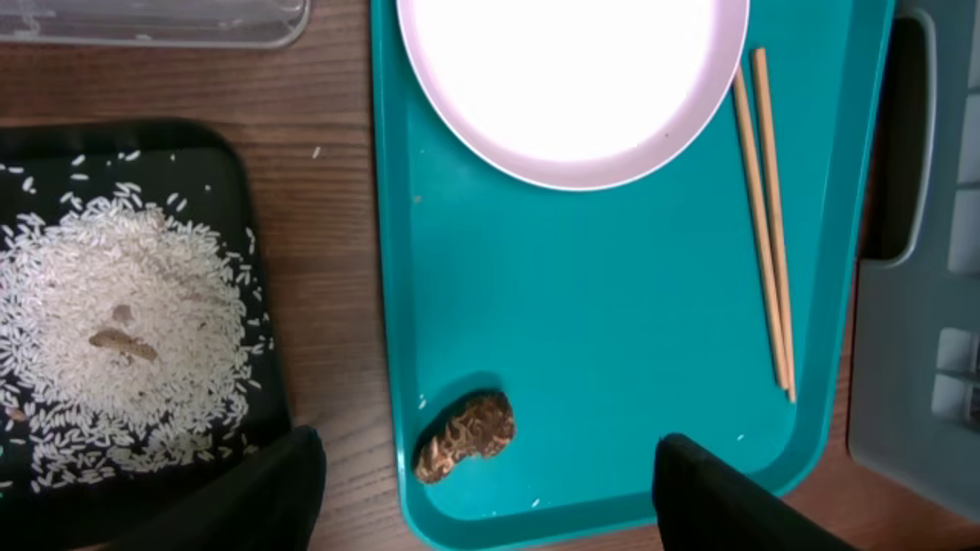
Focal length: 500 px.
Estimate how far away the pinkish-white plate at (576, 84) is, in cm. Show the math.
True size ≈ 16.5 cm
Edge pixels: (427, 95), (725, 95)
Apparent size = 725 − 427 = 298 px
Distance from the camera = focal length × true size ÷ apparent size = 500 × 16.5 ÷ 298 = 27.7 cm
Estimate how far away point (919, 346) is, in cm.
32.1
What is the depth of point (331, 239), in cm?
26.7
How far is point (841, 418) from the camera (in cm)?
38.0
